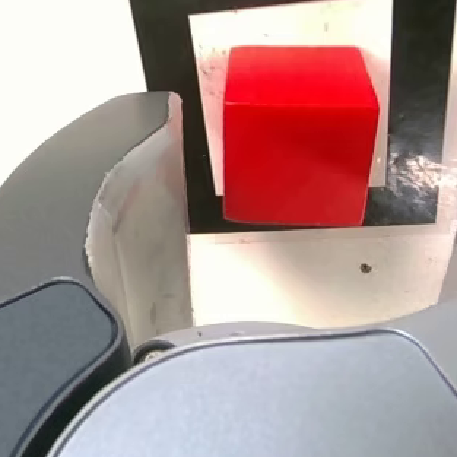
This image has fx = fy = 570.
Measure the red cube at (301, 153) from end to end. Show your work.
True size: about 5.4 cm
Endpoints: (301, 47), (301, 224)
Apparent size = 224 - 47 = 177 px
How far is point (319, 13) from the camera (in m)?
0.174
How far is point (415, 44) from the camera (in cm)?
17.5
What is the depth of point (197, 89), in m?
0.193
